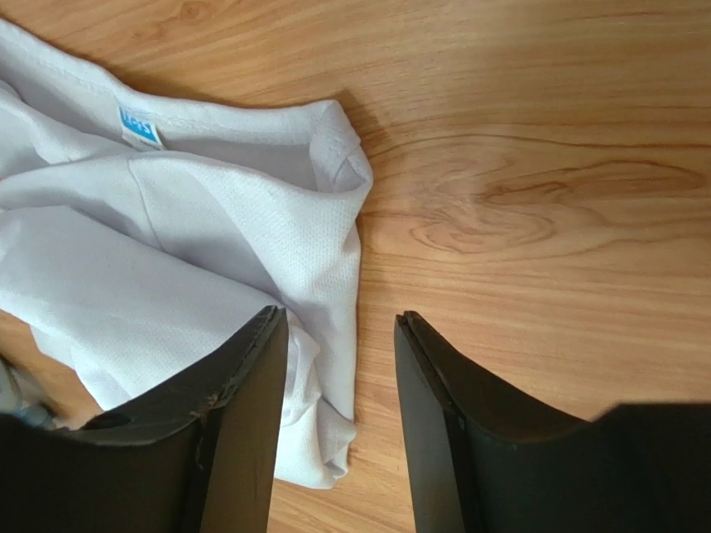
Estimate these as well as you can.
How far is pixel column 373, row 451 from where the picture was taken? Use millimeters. Approximately 292 mm.
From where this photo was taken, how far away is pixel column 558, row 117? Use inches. About 5.2 in.
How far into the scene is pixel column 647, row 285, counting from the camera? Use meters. Roughly 0.151 m from the viewpoint.
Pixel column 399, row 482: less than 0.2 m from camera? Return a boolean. false
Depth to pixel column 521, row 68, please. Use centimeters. Approximately 13.0 cm.
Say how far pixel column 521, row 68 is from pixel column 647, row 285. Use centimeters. I get 7.1 cm.
